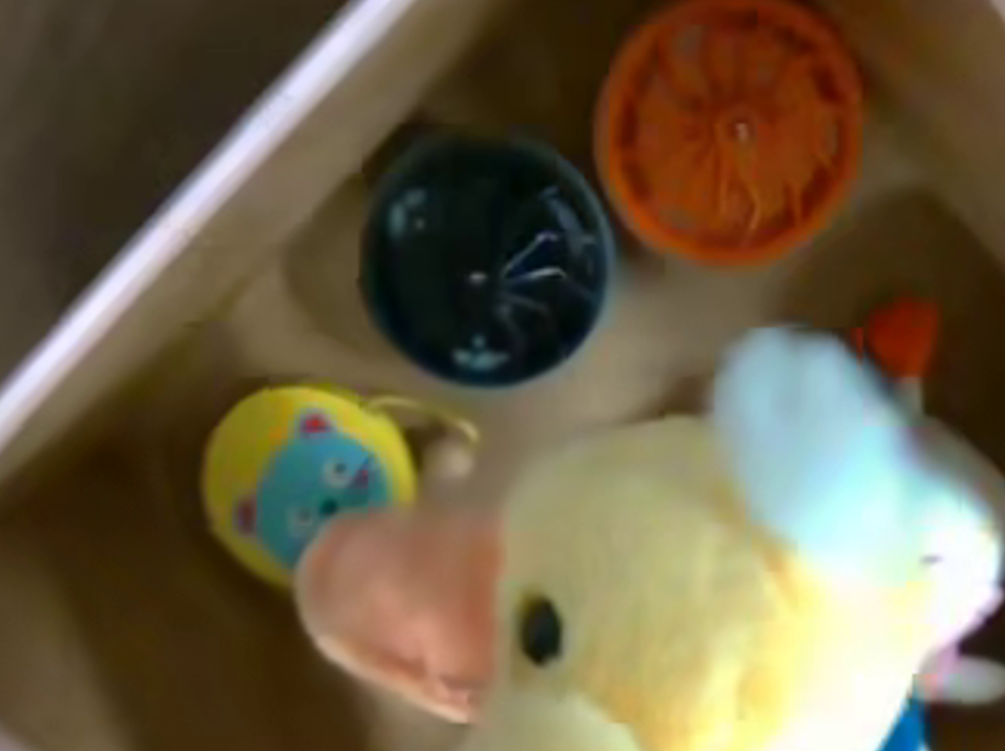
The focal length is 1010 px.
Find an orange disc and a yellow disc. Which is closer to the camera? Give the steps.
Orange disc: at (728, 122), depth ≈ 19.2 cm
Yellow disc: at (307, 458), depth ≈ 23.2 cm
Comparison: 19.2 < 23.2
Closer to the camera: orange disc
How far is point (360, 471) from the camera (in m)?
0.232
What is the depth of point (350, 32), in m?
0.117
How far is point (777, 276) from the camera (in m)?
0.223
